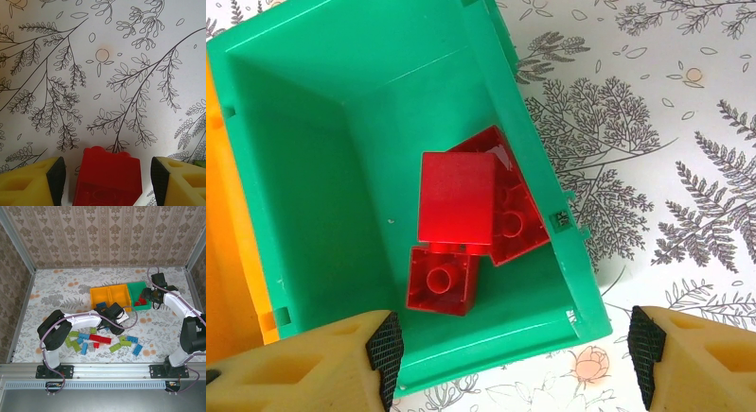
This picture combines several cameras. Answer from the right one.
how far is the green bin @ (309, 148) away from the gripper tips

5.9 in

